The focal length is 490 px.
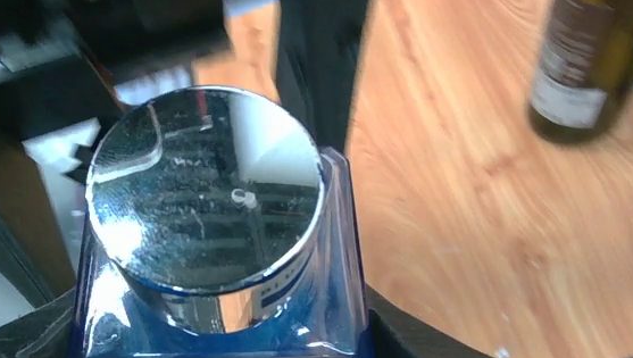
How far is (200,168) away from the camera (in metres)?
0.078

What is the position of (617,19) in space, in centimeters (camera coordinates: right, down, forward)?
(18.6, -9.9, 34.1)

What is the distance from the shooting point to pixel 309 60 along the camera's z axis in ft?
0.428

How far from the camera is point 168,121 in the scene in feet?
0.269

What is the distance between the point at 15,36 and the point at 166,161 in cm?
8.6

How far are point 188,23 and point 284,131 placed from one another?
0.094 metres

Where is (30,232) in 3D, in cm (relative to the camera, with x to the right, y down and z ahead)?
(-8.7, 1.6, 13.7)

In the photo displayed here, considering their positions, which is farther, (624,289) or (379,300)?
(624,289)

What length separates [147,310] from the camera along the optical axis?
86mm

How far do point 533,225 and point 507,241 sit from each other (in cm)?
2.5

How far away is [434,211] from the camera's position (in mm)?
461

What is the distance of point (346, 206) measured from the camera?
0.111 meters

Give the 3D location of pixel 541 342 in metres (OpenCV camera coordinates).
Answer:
(0.170, 0.126, 0.390)

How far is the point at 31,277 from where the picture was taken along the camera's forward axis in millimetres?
134

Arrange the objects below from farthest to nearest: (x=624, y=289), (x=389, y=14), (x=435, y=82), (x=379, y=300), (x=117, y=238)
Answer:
(x=389, y=14) > (x=435, y=82) > (x=624, y=289) > (x=379, y=300) > (x=117, y=238)

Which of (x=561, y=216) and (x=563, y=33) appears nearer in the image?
(x=563, y=33)

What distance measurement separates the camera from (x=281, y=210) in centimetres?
7.6

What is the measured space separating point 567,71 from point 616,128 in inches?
4.45

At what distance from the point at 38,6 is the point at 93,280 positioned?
8.1 cm

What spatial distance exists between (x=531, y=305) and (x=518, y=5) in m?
0.323

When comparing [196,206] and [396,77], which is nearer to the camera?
[196,206]

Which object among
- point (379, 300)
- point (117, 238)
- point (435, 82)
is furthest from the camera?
point (435, 82)

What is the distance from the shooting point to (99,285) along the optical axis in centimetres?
9.0
